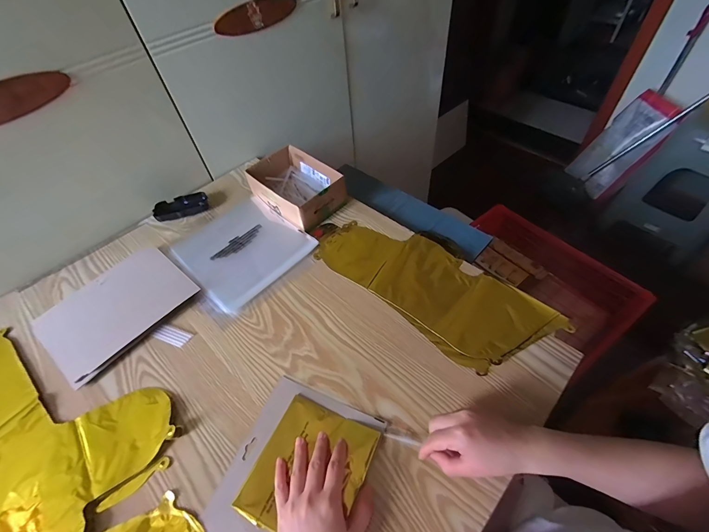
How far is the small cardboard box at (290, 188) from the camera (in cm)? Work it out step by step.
Endpoints: (261, 159), (335, 212)
Actual span ≈ 18.9 cm
Span in the image = √((335 − 261)² + (212 − 159)²) = 91 px
Focal length ≈ 330 px
Distance from the camera = focal length × actual span / span in the image = 330 × 18.9 / 91 = 68.5 cm
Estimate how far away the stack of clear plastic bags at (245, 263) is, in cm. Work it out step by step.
Endpoints: (216, 306), (306, 233)
Actual span ≈ 22.2 cm
Span in the image = √((306 − 216)² + (306 − 233)²) = 116 px
Distance from the camera = focal length × actual span / span in the image = 330 × 22.2 / 116 = 63.2 cm
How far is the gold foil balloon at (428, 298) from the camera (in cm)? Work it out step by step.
Endpoints: (323, 237), (524, 349)
Actual span ≈ 39.1 cm
Span in the image = √((524 − 323)² + (349 − 237)²) = 230 px
Distance from the camera = focal length × actual span / span in the image = 330 × 39.1 / 230 = 56.1 cm
